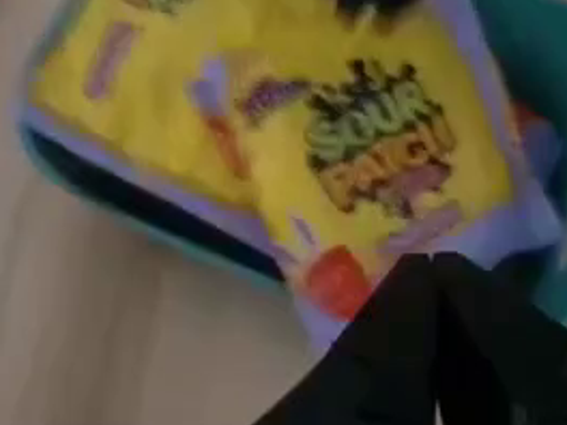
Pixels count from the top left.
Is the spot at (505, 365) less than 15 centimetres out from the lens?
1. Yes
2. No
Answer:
1
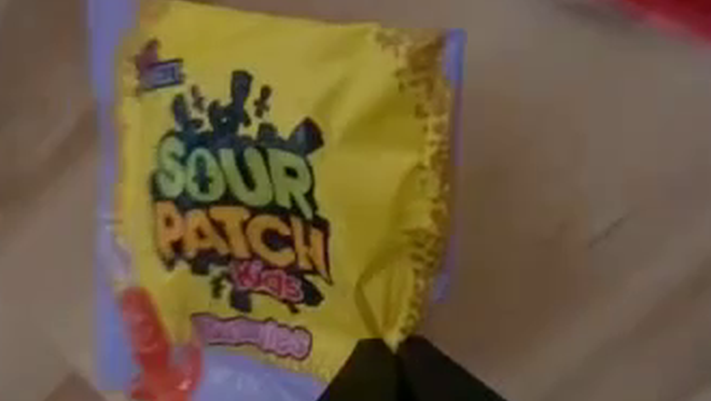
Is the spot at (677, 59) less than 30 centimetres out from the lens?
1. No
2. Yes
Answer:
2
